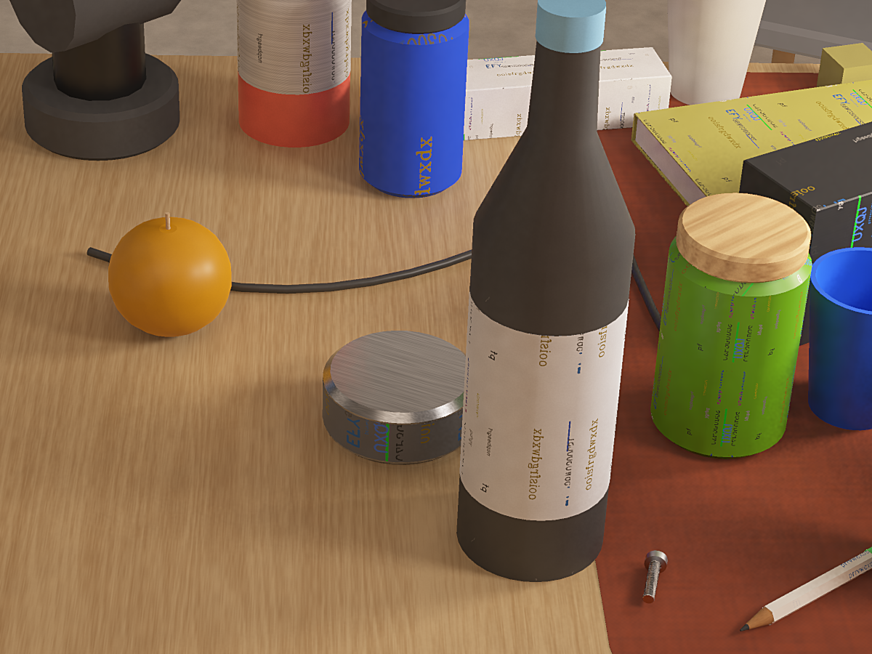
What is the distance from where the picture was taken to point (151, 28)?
10.343ft

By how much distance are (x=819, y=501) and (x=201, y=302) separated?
361 mm

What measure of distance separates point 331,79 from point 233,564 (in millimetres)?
441

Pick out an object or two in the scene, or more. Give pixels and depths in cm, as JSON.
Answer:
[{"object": "can", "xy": [395, 397], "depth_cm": 112.6}, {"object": "jar", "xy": [731, 325], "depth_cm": 109.2}]

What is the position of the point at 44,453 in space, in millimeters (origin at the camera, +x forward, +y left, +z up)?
(1131, 210, -68)

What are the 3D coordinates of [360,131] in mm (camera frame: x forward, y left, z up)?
(1360, 49, 126)

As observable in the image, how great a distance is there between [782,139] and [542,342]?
48.1 cm

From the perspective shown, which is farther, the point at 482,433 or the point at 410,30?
the point at 410,30

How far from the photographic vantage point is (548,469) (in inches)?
40.10

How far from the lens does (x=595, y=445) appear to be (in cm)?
102.3

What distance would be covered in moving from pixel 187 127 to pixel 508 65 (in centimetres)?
22.2

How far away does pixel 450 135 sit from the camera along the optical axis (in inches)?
52.93

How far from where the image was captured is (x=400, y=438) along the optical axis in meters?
1.119

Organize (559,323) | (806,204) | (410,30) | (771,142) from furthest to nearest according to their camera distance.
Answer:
(771,142) > (410,30) > (806,204) > (559,323)

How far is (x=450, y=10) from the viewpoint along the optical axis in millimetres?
1297

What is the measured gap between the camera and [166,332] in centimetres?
120.4

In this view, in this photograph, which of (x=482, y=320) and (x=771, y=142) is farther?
(x=771, y=142)

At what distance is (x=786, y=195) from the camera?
1.204 metres
